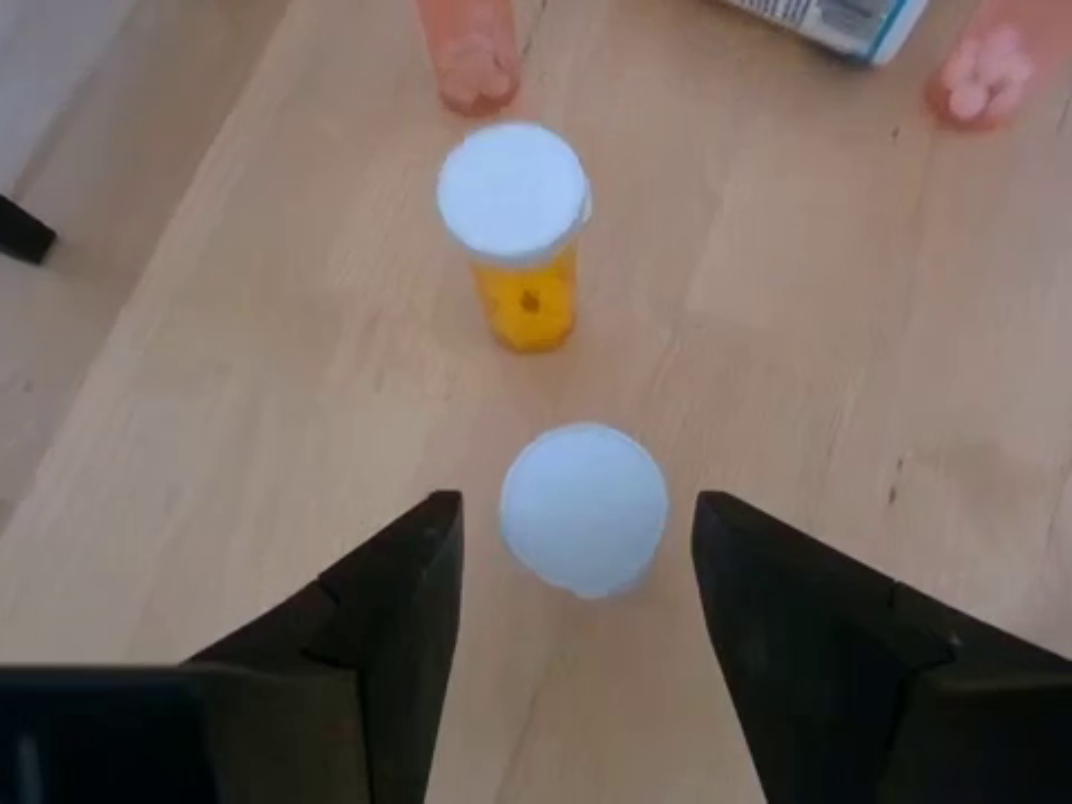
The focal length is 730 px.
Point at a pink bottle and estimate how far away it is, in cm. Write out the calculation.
Pixel: (487, 45)
Endpoints: (431, 61), (517, 48)
Size in the image = sqrt((517 - 431)^2 + (61 - 48)^2) = 87 px
Physical size ≈ 2.2 cm
Depth = focal length * physical size / size in the image = 730 * 2.2 / 87 = 18.5 cm
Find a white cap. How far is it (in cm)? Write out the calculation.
Pixel: (512, 188)
Endpoints: (462, 242), (563, 141)
Size in the image = sqrt((563 - 462)^2 + (242 - 141)^2) = 143 px
Physical size ≈ 2.5 cm
Depth = focal length * physical size / size in the image = 730 * 2.5 / 143 = 12.8 cm
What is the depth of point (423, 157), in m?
0.197
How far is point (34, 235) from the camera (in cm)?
19.5
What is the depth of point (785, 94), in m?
0.194
